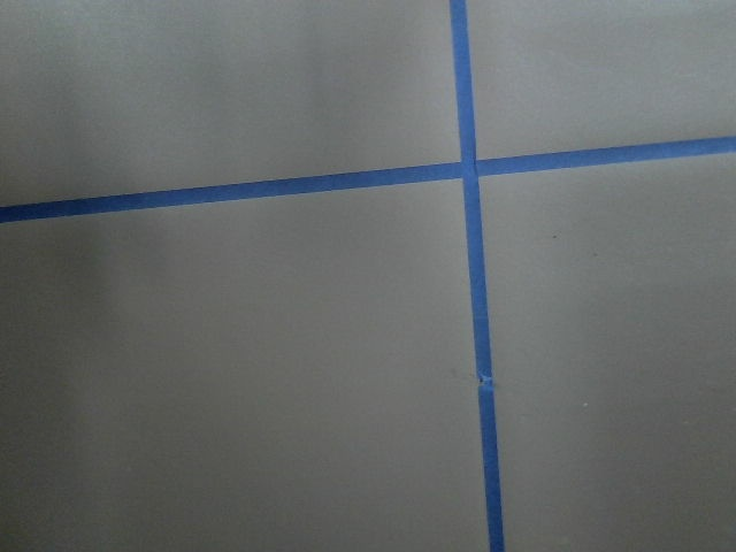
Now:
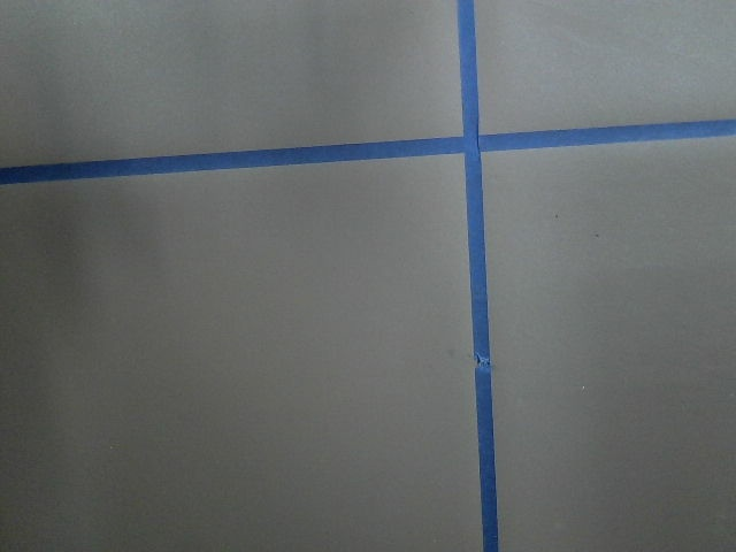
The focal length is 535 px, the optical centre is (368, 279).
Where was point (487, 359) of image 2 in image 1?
[489, 378]
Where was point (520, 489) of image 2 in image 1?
[526, 504]
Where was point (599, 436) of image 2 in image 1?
[603, 452]
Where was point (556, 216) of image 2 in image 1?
[554, 237]
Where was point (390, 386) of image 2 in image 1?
[395, 406]
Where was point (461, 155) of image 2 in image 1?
[460, 180]
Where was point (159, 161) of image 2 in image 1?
[169, 194]
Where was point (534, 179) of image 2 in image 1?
[531, 202]
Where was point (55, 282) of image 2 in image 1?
[75, 311]
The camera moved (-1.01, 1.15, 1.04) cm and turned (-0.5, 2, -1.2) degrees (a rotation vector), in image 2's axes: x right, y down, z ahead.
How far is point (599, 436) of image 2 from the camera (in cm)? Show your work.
Match in image 1: (603, 452)
Lens distortion: small
Corrected for the turn = (603, 452) rotated by (0.5, -2, 1.2) degrees = (577, 449)
Parallax in x = 577 − 599 = -22 px
Pixels from centre = 577 − 368 = 209 px
Depth = (focal length × move right − pixels from centre × move ahead) / parallax = (535 × (-1.01) − 209 × 1.04) / (-22) = (-540.35 − 217.36) / (-22) = -757.71 / (-22) = 34.4 cm
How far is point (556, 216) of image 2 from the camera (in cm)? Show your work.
Match in image 1: (554, 237)
Lens distortion: small
Corrected for the turn = (554, 237) rotated by (0.5, -2, 1.2) degrees = (534, 236)
Parallax in x = 534 − 556 = -22 px
Pixels from centre = 534 − 368 = 166 px
Depth = (focal length × move right − pixels from centre × move ahead) / parallax = (535 × (-1.01) − 166 × 1.04) / (-22) = (-540.35 − 172.64) / (-22) = -712.99 / (-22) = 32.4 cm
